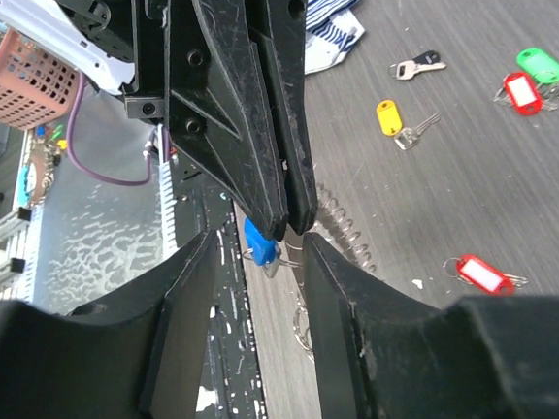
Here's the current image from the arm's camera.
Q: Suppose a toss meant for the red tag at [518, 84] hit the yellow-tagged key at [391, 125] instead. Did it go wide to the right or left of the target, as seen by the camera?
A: left
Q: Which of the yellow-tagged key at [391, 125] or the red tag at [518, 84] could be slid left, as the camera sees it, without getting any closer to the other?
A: the yellow-tagged key
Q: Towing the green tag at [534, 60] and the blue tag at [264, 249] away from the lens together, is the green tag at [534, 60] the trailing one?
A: no
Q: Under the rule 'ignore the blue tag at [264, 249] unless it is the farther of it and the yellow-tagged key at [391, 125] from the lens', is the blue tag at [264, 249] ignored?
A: yes
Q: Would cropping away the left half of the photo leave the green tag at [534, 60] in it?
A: yes
